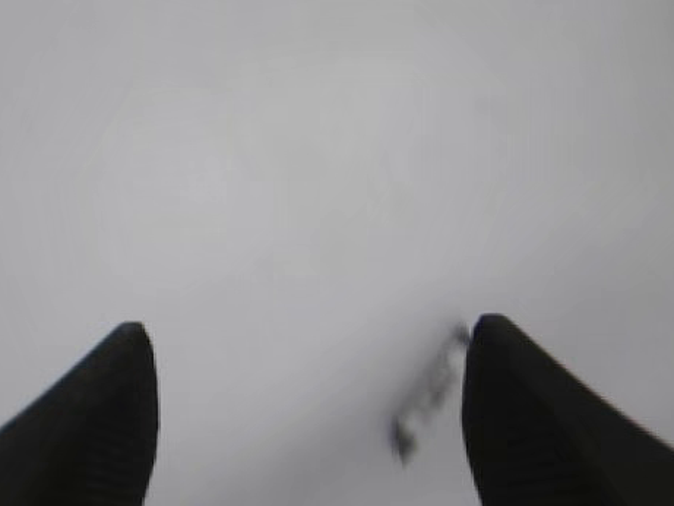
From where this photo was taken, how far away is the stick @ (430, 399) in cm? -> 31.5cm
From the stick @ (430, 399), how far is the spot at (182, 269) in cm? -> 12.2cm
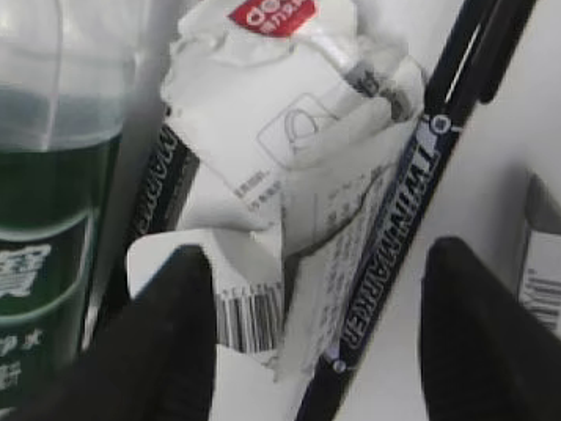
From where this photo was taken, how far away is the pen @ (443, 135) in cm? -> 15.9cm
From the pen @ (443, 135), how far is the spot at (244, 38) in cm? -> 4.6cm
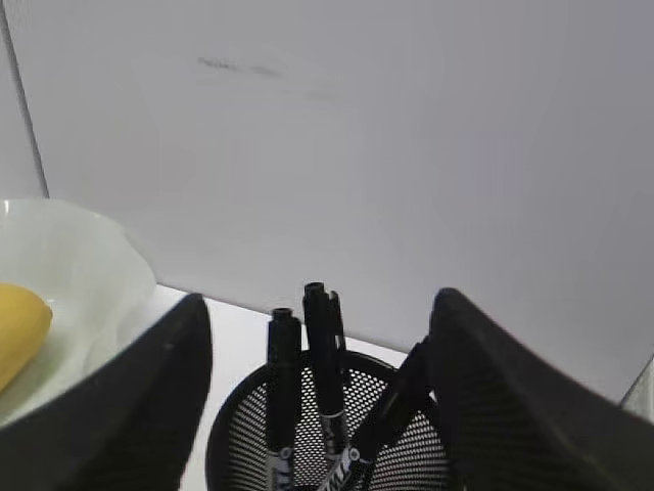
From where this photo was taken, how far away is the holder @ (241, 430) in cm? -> 18.3cm
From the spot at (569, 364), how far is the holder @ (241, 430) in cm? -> 21.6cm
